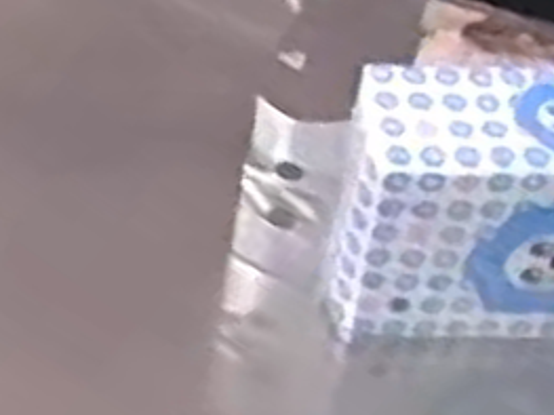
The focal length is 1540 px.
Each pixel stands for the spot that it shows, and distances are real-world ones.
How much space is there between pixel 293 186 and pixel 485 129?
13.5 cm

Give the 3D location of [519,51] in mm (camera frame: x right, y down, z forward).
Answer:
(201, -130, 1286)

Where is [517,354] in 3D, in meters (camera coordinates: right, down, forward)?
(0.165, 0.101, 1.084)

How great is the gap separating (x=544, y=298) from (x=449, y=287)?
0.066 m

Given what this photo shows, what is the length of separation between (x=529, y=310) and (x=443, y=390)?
0.320 feet

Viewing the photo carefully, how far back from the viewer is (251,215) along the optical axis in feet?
3.465

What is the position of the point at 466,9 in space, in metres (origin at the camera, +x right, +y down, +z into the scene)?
(0.159, -0.167, 1.297)

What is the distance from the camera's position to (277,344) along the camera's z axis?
1176 millimetres

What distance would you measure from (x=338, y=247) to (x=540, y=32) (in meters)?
0.385

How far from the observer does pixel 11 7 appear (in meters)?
1.176

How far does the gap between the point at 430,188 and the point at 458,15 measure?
396 mm

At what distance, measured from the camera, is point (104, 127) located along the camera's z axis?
117.9 centimetres

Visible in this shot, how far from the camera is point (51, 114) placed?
3.849 ft

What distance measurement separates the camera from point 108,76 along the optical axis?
1.156 m

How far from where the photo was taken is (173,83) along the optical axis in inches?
45.66

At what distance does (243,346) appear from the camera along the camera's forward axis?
1183 mm

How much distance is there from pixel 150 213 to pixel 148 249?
0.128ft

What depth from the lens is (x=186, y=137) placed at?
1.190 metres
